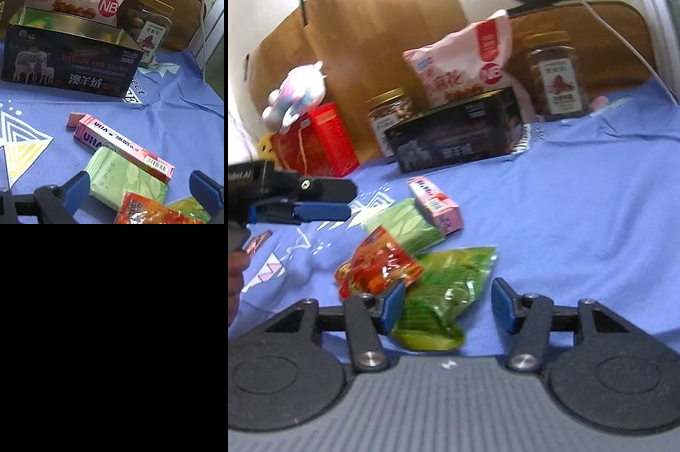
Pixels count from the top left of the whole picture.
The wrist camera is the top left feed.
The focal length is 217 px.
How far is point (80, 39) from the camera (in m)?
0.27
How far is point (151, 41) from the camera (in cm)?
47.3
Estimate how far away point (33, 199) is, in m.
0.08
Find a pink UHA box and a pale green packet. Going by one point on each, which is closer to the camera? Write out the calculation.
Pink UHA box: pixel (125, 148), depth ≈ 23.1 cm
Pale green packet: pixel (125, 181), depth ≈ 19.8 cm
Depths: 19.8 < 23.1
Closer to the camera: pale green packet
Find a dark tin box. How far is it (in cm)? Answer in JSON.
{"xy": [70, 67], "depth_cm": 28.6}
